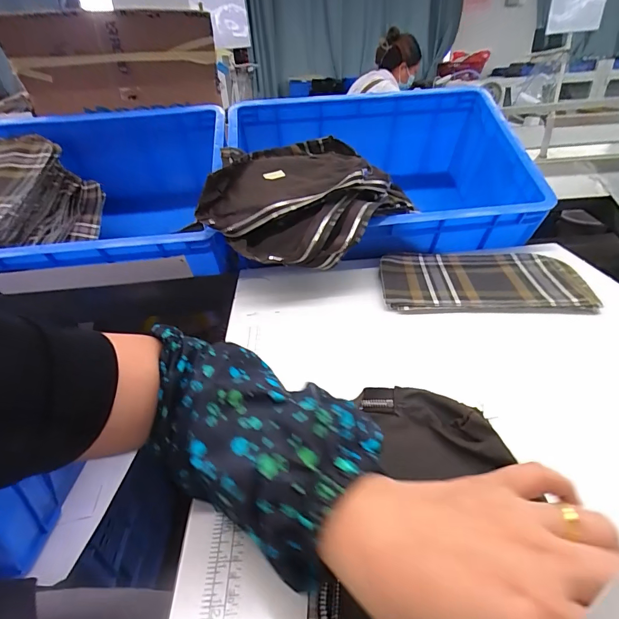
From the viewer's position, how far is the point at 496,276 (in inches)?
22.05

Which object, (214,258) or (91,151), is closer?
(214,258)

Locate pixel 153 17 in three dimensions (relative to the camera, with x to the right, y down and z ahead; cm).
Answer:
(-28.7, -53.5, 69.7)

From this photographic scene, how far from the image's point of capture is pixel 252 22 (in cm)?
188.9

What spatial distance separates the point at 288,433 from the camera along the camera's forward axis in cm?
22.3

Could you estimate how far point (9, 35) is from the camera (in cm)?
69.5

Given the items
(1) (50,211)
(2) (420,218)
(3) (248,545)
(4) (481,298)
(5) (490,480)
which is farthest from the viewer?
(1) (50,211)

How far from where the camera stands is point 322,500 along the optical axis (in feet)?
0.660

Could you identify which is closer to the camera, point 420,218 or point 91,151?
point 420,218

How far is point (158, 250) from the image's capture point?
58.0 centimetres

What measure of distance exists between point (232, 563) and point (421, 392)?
20.8 centimetres

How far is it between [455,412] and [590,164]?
1.001 meters

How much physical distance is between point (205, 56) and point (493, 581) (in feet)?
3.081

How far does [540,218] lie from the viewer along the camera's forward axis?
2.004ft

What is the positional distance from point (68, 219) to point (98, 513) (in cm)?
51.9

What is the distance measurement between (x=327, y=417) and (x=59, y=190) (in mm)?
719

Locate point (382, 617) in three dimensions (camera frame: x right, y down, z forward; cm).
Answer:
(3.5, 14.6, 18.1)

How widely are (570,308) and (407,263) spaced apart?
0.222 meters

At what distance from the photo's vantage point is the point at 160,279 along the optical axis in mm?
623

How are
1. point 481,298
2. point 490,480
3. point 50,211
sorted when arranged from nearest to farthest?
point 490,480 < point 481,298 < point 50,211

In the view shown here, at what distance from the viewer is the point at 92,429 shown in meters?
0.273

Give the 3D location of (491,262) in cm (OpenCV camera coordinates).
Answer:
(27.9, -7.2, 58.4)

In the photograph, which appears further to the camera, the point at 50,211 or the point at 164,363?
the point at 50,211
